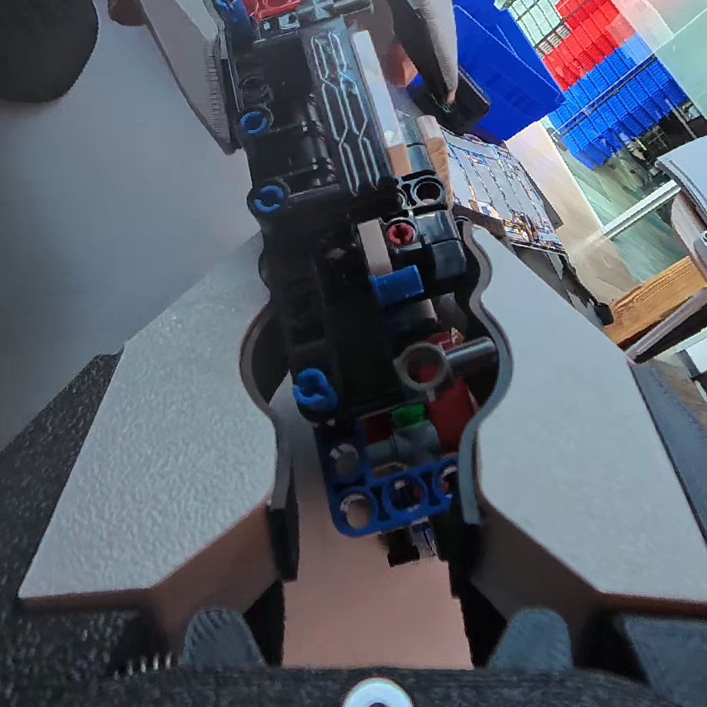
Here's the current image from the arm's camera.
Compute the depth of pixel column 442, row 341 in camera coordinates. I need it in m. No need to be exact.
0.11 m.
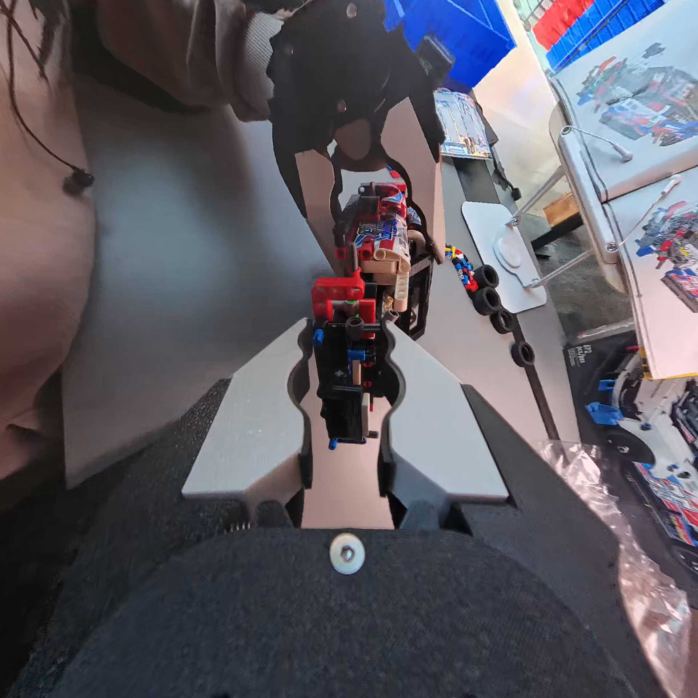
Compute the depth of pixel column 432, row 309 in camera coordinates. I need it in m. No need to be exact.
0.43 m.
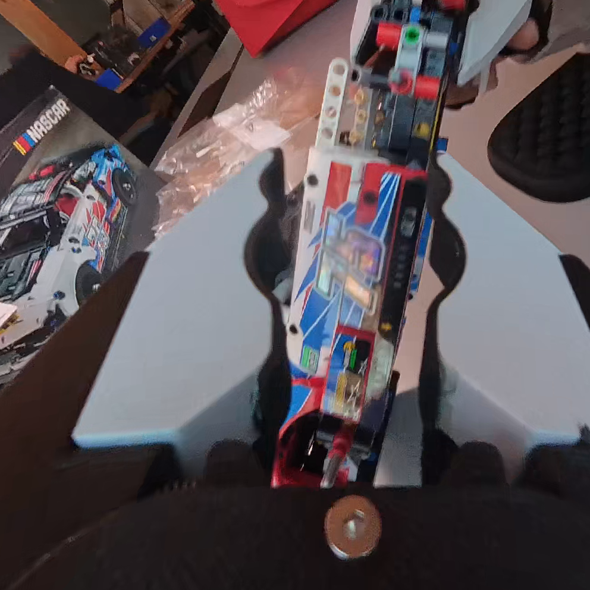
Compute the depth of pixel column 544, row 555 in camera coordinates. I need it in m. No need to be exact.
0.05 m.
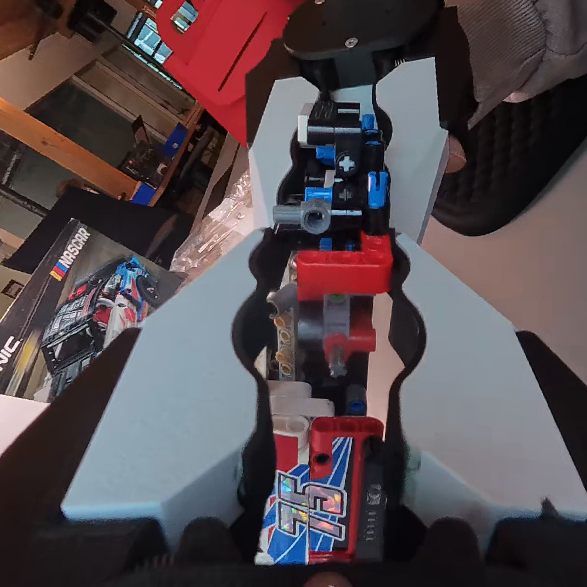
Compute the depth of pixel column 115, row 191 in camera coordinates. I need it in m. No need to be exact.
4.38 m.
